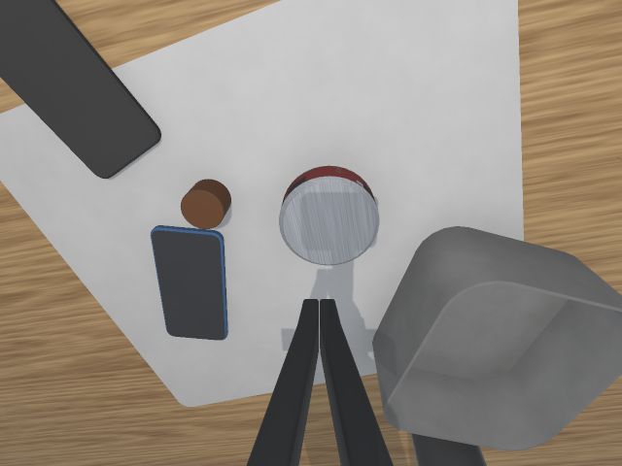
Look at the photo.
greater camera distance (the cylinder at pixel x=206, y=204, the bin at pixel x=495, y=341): The bin.
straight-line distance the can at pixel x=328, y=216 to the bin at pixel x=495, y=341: 0.261 meters.
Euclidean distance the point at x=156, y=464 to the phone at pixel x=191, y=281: 0.402 meters.
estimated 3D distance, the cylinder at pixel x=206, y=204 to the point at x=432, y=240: 0.206 meters.
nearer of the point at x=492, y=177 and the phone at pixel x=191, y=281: The point at x=492, y=177.
